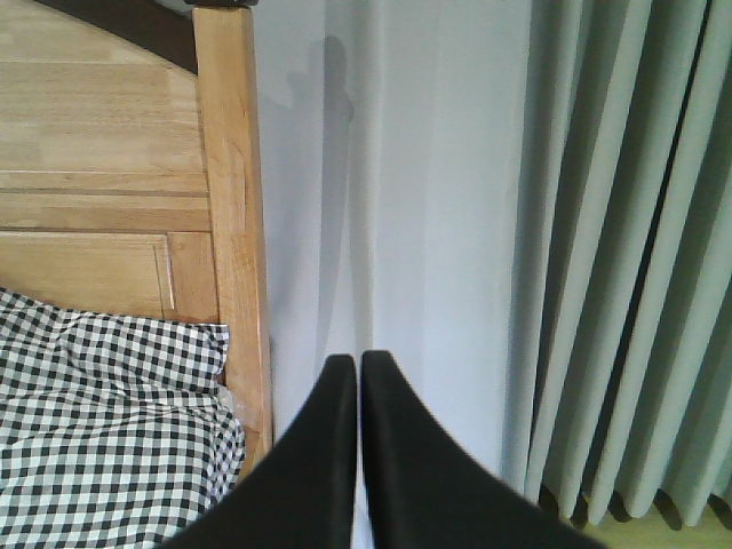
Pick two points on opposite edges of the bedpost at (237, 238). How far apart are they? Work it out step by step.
Actual size ~ 7.0 cm
Edge pixels: (213, 240), (262, 237)
Size in pixels = sqrt((262 - 213)**2 + (240 - 237)**2) = 49 px
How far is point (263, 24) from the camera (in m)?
0.82
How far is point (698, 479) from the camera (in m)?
1.20
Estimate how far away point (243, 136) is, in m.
0.75
